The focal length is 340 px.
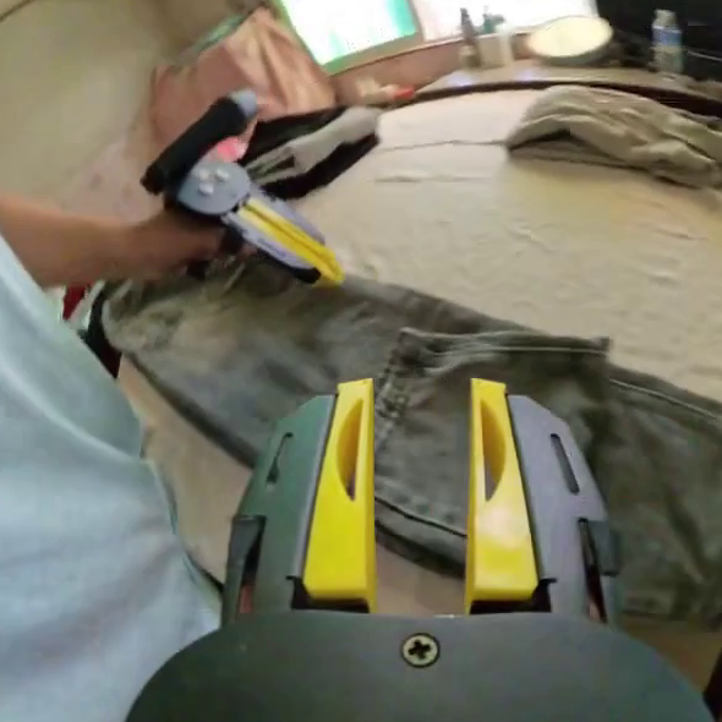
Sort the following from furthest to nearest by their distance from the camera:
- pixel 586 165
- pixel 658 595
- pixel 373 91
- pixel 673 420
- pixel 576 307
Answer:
1. pixel 373 91
2. pixel 586 165
3. pixel 576 307
4. pixel 673 420
5. pixel 658 595

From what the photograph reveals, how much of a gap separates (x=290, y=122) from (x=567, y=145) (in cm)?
76.1

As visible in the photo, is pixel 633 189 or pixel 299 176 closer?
pixel 633 189

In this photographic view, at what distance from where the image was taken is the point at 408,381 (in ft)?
1.06

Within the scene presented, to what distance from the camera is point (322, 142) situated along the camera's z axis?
2.562ft

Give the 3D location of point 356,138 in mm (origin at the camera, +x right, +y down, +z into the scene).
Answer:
(-31, -623, 862)

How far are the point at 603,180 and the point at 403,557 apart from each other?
0.63 m

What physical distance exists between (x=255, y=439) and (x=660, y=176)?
2.435 feet

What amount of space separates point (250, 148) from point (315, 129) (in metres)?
0.23

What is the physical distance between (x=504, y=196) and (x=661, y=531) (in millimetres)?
526

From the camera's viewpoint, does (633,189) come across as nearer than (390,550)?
No

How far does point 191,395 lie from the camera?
0.44m

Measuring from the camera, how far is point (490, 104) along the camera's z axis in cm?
88.1

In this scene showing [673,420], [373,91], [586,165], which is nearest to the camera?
[673,420]

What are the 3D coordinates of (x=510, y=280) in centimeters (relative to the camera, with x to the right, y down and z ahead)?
(17.8, -10.0, 38.1)

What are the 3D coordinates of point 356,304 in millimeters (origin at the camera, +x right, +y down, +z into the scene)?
(-6, -69, 416)

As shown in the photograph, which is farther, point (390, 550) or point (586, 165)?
point (586, 165)

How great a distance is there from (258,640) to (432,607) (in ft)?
0.72

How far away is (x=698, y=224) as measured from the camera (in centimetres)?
31.1

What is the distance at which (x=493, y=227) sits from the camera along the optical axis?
18.12 inches

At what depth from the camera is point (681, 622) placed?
0.11 m

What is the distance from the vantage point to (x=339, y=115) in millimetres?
843

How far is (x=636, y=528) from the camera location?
170 millimetres
